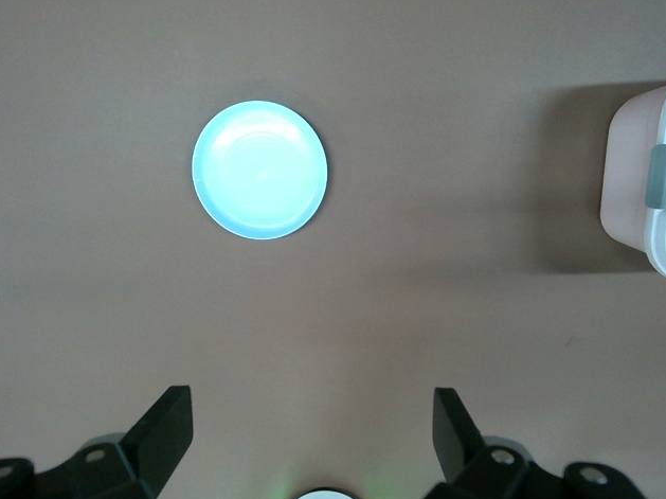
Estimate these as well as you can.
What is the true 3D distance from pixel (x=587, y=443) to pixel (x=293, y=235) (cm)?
57.7
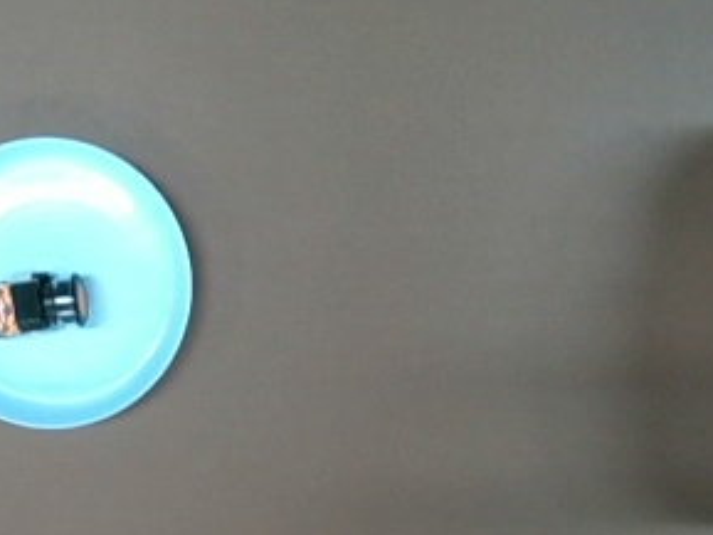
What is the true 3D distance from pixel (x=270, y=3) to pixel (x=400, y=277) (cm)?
19.0
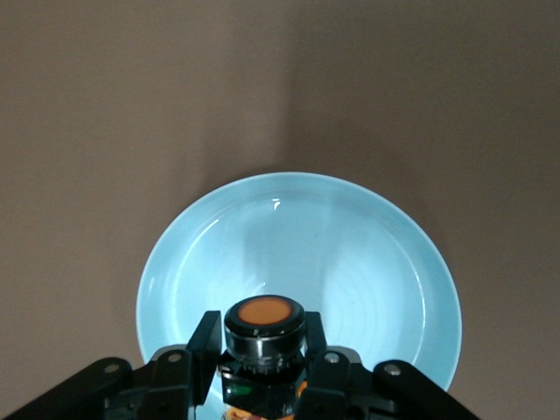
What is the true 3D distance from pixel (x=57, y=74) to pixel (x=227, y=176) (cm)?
11.7
